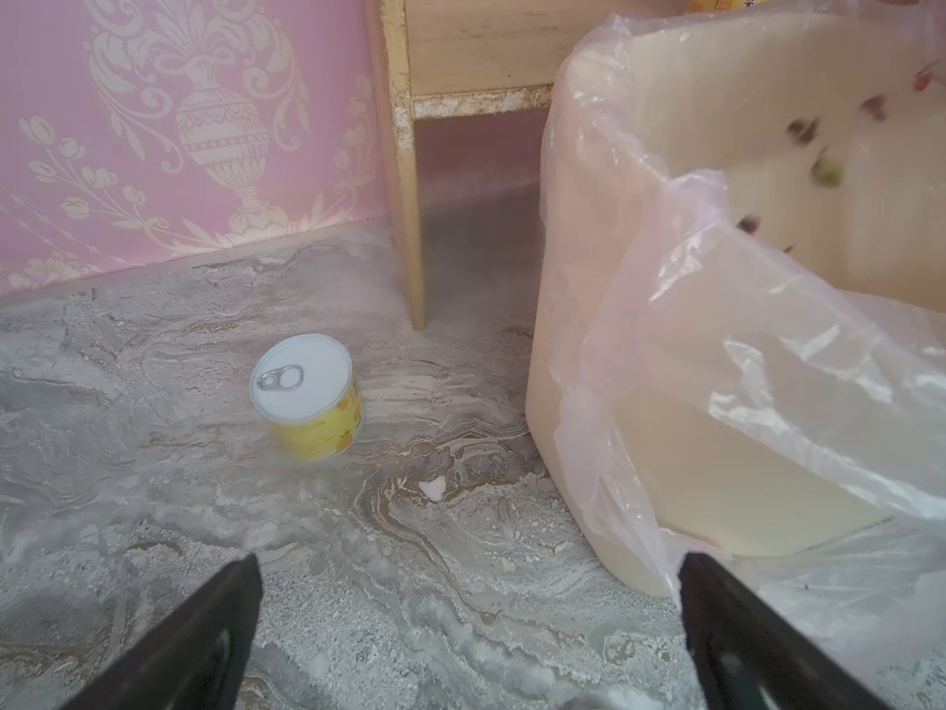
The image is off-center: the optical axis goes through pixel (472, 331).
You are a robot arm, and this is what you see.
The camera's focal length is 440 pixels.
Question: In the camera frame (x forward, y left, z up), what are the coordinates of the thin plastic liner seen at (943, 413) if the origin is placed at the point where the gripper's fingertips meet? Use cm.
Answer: (-0.4, -9.9, 3.4)

